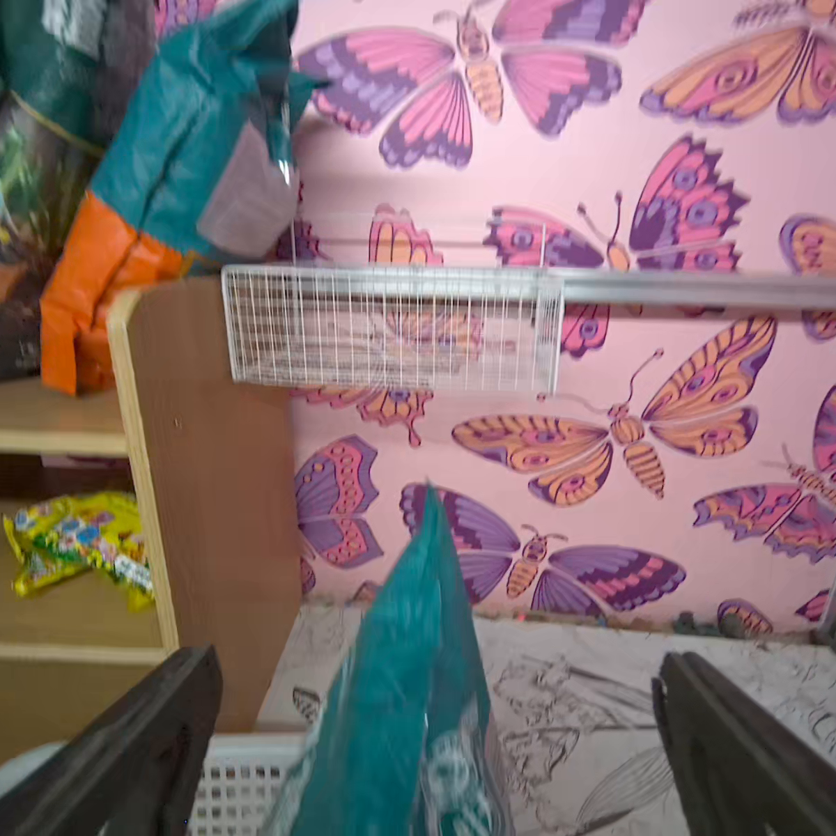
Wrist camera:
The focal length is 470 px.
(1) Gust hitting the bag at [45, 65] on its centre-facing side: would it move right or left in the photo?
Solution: left
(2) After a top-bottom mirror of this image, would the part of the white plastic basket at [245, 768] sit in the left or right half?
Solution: left
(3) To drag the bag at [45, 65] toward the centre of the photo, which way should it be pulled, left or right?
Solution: right
